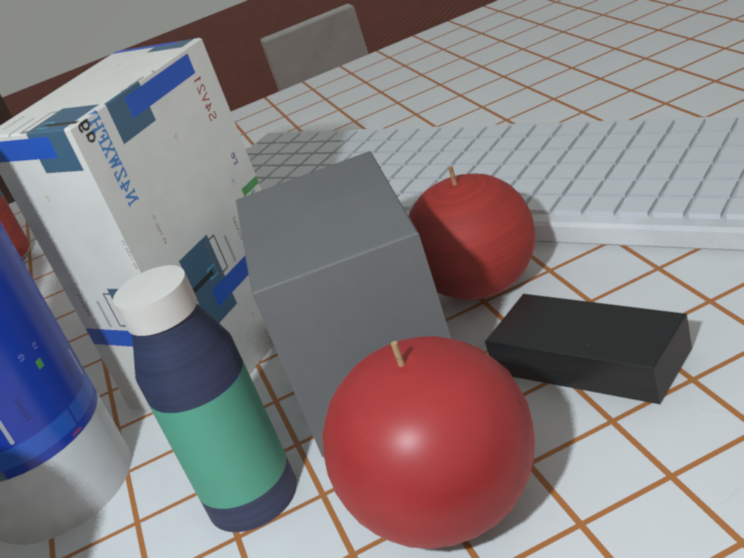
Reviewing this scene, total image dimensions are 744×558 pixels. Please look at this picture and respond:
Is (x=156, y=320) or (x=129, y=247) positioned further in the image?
(x=129, y=247)

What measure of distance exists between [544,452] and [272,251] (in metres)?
0.147

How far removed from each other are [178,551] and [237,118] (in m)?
0.554

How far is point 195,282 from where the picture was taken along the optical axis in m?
0.475

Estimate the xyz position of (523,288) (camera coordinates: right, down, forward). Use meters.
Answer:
(0.082, 0.005, 0.505)

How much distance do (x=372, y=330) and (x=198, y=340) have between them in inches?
3.10

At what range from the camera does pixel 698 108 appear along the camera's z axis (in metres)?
0.625

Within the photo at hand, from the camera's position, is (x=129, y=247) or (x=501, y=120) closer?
(x=129, y=247)

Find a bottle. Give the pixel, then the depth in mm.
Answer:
[205,402], 375 mm

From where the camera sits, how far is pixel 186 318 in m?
0.369

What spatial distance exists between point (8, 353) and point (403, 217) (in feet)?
0.596

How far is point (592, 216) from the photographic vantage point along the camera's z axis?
52.0cm

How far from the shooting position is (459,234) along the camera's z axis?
470 millimetres

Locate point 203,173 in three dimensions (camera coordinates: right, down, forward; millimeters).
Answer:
(-86, -54, 478)

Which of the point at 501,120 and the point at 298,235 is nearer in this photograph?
the point at 298,235

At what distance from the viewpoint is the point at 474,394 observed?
336mm

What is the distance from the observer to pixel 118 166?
1.407 feet

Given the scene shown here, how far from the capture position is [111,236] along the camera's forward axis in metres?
0.436
